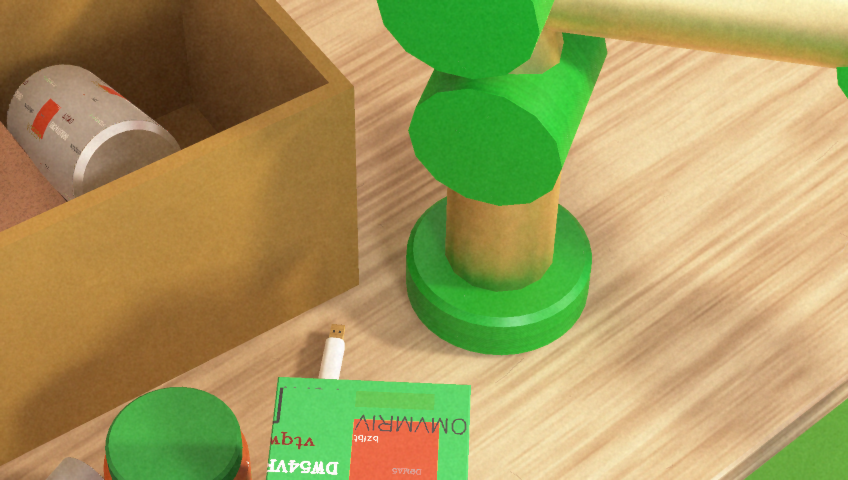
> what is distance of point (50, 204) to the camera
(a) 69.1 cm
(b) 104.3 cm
b
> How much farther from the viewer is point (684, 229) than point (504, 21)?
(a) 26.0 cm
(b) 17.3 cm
a
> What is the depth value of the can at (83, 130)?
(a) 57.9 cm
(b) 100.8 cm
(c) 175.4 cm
b
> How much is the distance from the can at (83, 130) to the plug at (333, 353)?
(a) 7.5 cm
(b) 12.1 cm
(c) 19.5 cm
c
